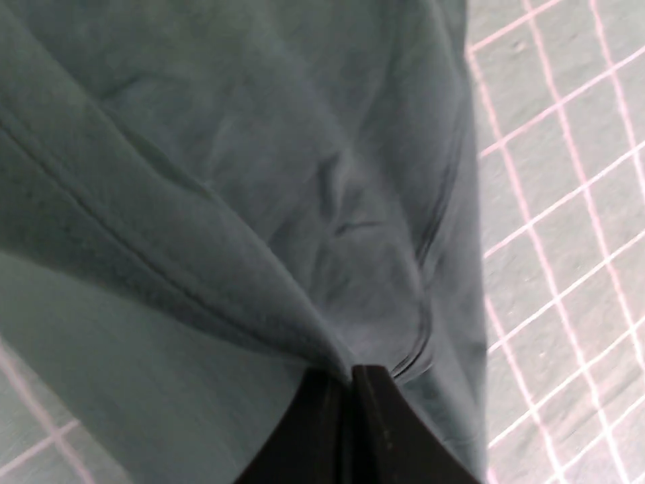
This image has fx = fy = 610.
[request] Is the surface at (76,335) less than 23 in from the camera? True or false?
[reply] True
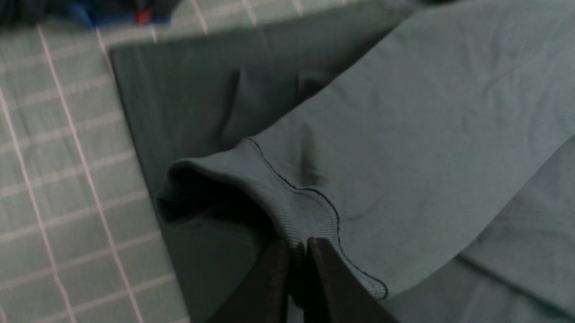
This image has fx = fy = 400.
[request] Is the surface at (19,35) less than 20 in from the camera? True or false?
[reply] True
